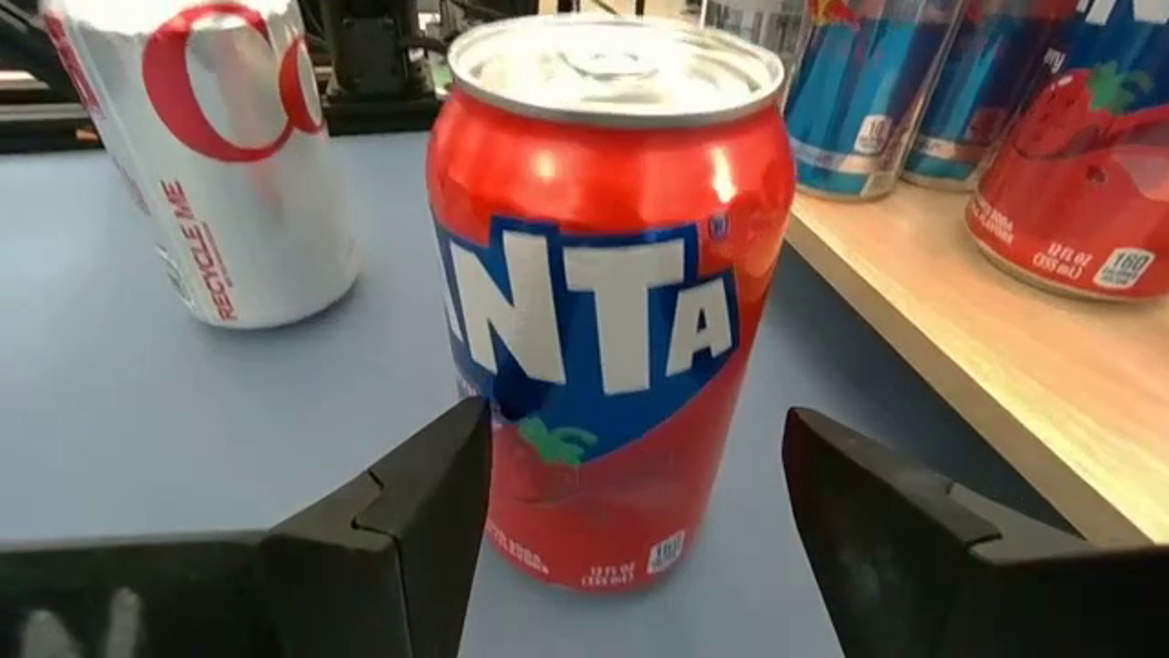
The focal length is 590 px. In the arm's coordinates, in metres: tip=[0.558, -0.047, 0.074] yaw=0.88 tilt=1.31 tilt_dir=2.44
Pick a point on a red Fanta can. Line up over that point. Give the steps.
Red Fanta can: pixel (612, 295)
Spot straight below the gripper: (645, 431)
Gap right in the image ≈ -0.008 m
Gap up in the image ≈ 0.000 m
Image right, in the arm's axes = (cos(yaw), sin(yaw)) = (cos(0.88), sin(0.88)) = (0.637, 0.771)
Image up, in the arm's axes = (-sin(yaw), cos(yaw)) = (-0.771, 0.637)
Move = gap right × image right + gap up × image up = -0.008 × (0.637, 0.771) + 0.000 × (-0.771, 0.637) = (-0.005, -0.006) m
Target = tip + move = (0.558, -0.047) + (-0.005, -0.006) = (0.553, -0.053) m
Length of the move = √((-0.005)² + (-0.006)²) = 0.008 m
Lined up to begin with (within 0.02 m)? 0.008 < 0.02, so yes
